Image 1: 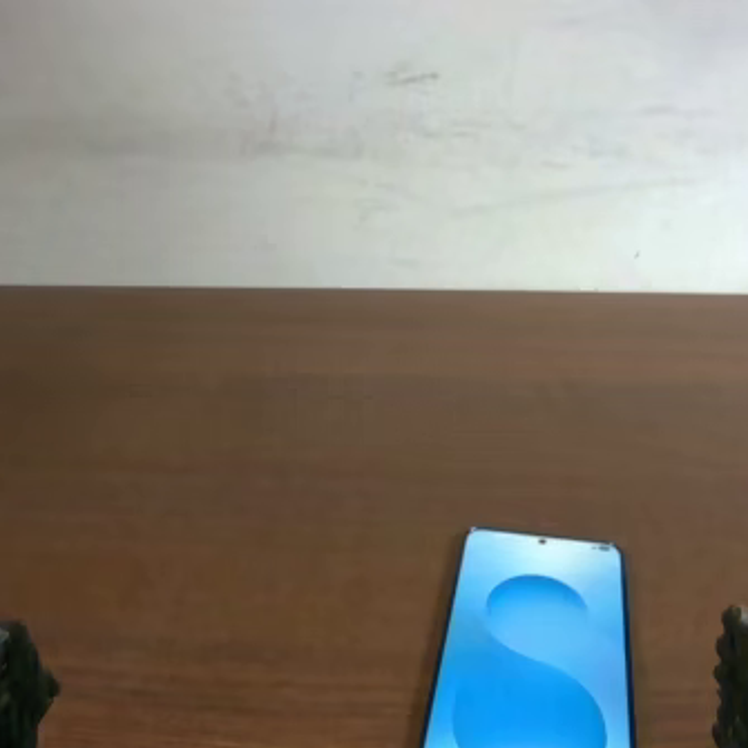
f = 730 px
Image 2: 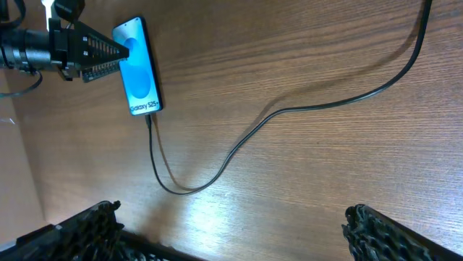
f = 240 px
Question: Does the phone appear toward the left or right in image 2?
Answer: Left.

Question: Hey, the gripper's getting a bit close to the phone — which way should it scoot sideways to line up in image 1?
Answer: Right.

